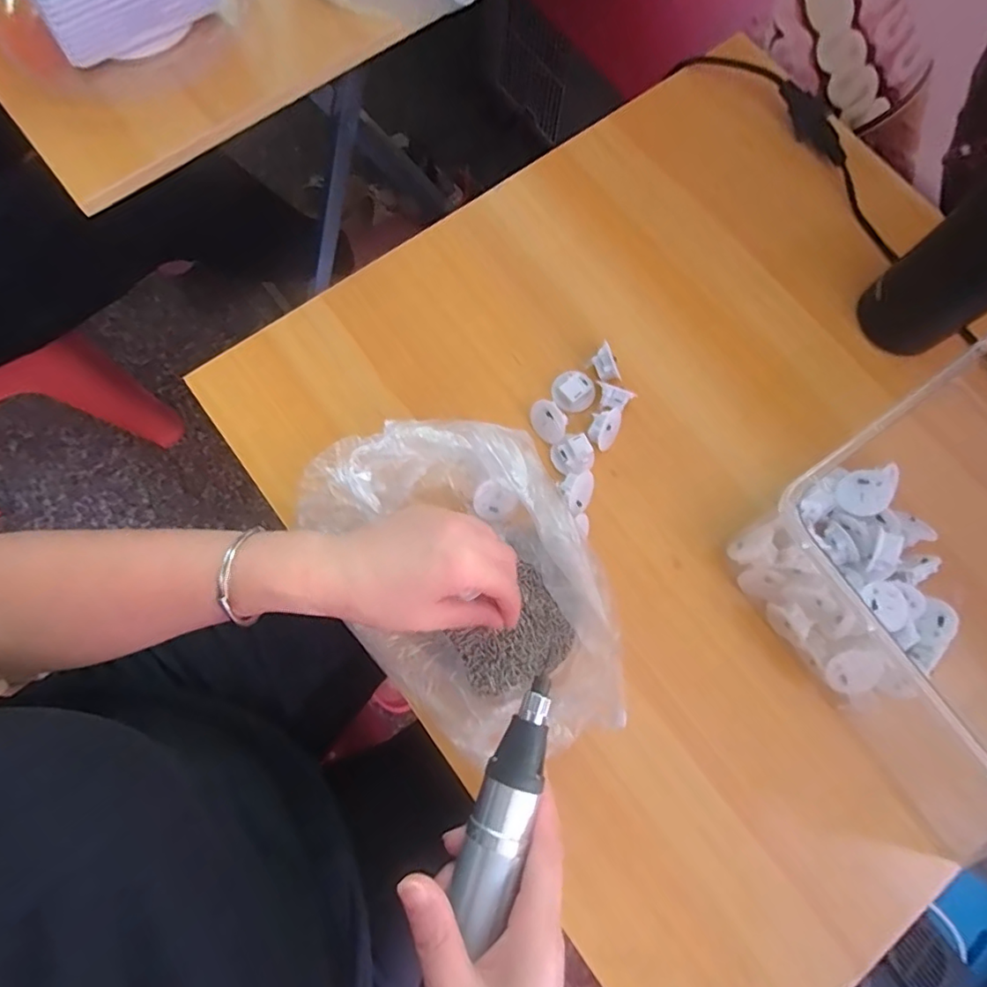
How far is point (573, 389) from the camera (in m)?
0.407
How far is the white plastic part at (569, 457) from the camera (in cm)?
40.1
